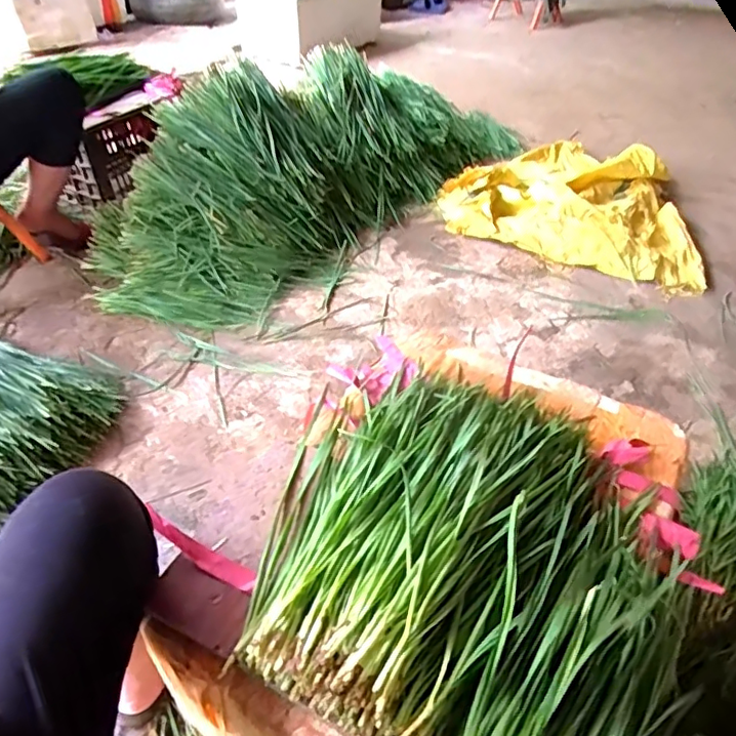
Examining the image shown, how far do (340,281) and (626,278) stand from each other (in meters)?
0.762

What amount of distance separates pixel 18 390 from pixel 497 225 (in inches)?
50.33

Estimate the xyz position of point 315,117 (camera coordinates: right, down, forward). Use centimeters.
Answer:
(-15.7, -74.5, 170.0)

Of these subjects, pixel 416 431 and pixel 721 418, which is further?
pixel 721 418

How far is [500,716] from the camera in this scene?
0.421 meters

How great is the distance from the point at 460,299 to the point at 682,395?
0.546 meters

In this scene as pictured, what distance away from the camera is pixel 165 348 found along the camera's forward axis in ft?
4.370

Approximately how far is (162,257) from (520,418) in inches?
41.49

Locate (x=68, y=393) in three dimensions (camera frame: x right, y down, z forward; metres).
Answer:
(-0.564, 0.047, 1.076)

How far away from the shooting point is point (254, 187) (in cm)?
148.2

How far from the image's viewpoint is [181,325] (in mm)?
1374

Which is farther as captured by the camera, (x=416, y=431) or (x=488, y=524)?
(x=416, y=431)

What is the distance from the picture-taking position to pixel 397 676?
0.423 m

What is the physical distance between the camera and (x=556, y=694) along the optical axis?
0.430m

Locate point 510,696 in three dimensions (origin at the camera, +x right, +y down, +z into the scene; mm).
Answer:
(109, 250, 435)

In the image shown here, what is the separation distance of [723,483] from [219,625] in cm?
91.2

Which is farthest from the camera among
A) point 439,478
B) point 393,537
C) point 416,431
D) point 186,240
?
point 186,240

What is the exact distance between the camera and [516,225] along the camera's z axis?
5.454 feet

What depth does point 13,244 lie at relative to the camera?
57.54 inches

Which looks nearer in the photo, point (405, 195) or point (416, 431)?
point (416, 431)

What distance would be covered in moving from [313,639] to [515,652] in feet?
0.547

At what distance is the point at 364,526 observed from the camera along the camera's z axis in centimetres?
53.9

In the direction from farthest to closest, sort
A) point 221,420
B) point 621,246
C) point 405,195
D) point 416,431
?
1. point 405,195
2. point 621,246
3. point 221,420
4. point 416,431
